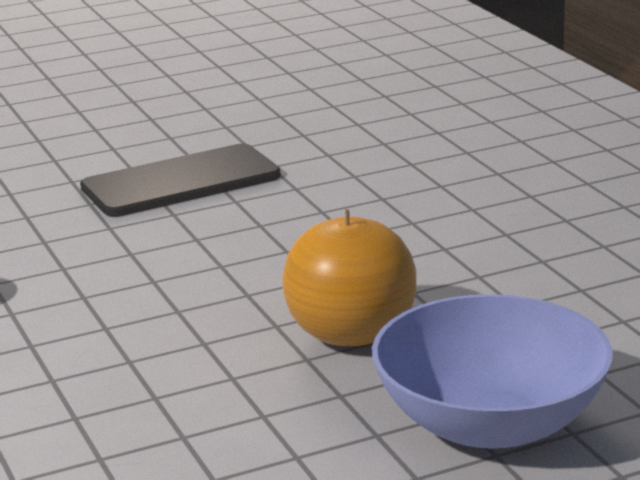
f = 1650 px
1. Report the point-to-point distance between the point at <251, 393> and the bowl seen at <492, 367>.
The actual distance between the point at <251, 393> and the bowl seen at <492, 367> is close to 0.14 metres.
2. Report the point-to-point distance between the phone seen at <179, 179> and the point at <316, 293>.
The actual distance between the phone seen at <179, 179> and the point at <316, 293> is close to 0.30 metres.
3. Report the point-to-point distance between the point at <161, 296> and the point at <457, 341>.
The actual distance between the point at <161, 296> and the point at <457, 341> is close to 0.22 metres.
